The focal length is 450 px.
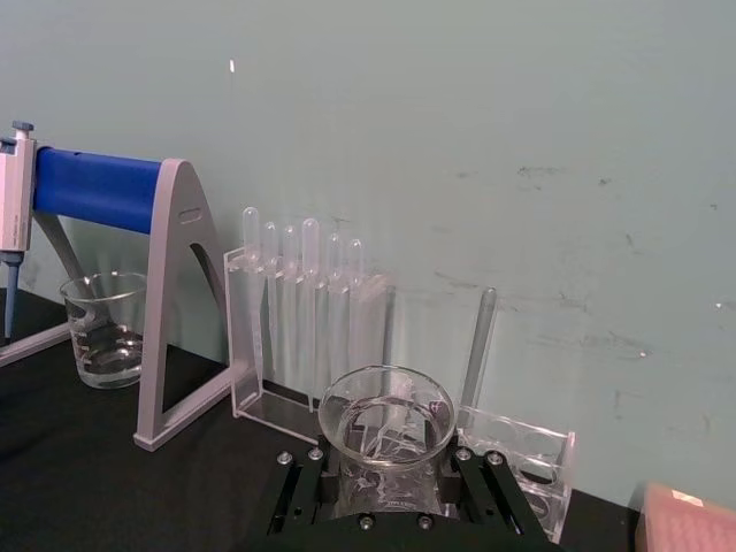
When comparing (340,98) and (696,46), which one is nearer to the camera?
(696,46)

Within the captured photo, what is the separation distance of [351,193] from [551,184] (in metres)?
0.177

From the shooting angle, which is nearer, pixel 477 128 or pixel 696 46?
pixel 696 46

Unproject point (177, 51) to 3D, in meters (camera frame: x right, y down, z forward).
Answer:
(-0.197, -0.237, 0.472)

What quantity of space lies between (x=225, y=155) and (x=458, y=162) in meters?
0.254

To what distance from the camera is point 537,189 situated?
352 mm

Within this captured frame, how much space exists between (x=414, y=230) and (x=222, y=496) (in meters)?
0.287

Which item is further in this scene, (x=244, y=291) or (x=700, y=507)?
(x=244, y=291)

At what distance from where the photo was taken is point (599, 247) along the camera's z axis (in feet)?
1.130

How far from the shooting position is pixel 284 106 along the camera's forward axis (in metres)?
0.433

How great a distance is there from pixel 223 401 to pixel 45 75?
0.480 m

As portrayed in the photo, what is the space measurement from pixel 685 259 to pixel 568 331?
0.100 m

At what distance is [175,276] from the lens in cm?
42.3

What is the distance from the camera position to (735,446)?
34.5cm

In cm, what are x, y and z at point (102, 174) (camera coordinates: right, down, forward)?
(-25.8, -10.1, 44.3)

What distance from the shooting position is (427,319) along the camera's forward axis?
0.433 meters

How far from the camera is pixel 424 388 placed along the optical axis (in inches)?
6.32

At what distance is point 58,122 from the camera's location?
59.6 cm

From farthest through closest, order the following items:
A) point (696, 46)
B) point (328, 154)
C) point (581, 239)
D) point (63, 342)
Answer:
point (63, 342), point (328, 154), point (581, 239), point (696, 46)

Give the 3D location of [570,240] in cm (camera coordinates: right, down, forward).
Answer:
(16.1, -2.8, 35.2)

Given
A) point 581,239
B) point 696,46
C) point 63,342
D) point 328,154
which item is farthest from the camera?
point 63,342

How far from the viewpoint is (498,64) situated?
338mm

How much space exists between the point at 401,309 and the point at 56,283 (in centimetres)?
59.3
